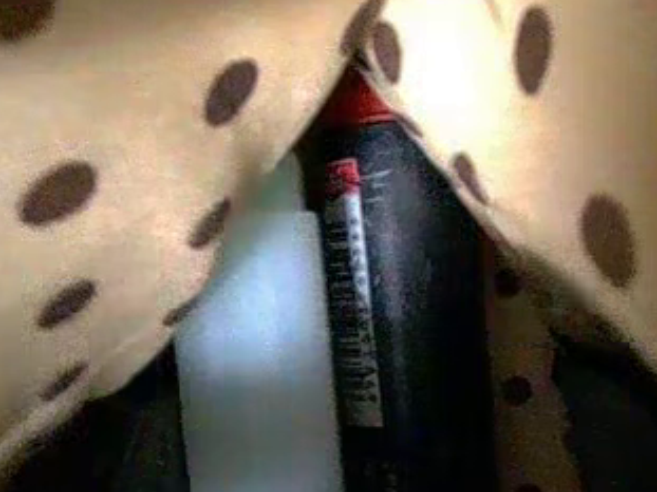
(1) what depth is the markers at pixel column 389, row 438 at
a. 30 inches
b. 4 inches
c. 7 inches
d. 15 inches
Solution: b
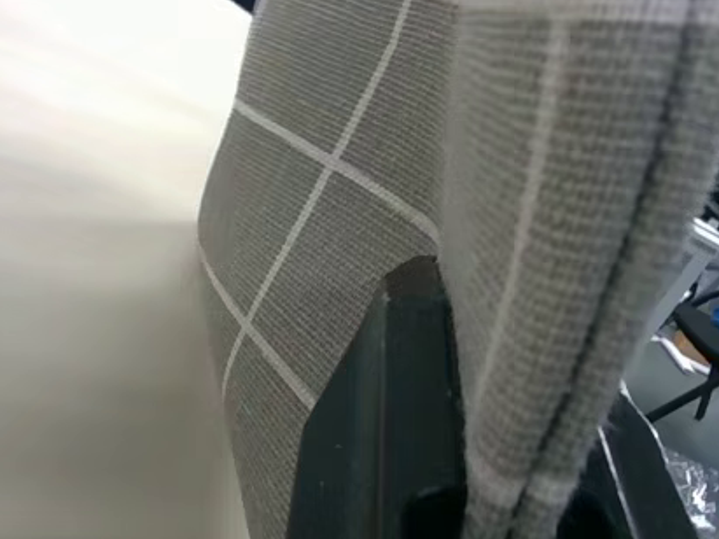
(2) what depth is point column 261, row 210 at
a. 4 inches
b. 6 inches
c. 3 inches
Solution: b
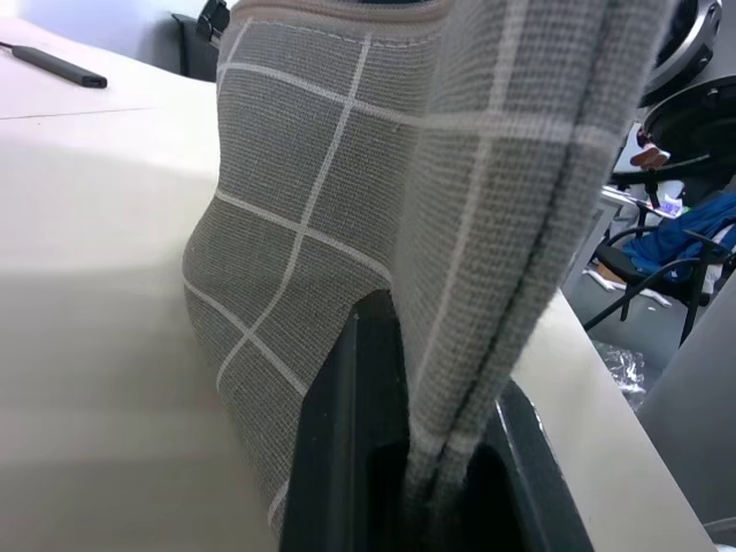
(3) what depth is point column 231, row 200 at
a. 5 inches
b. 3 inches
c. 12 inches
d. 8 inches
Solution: a
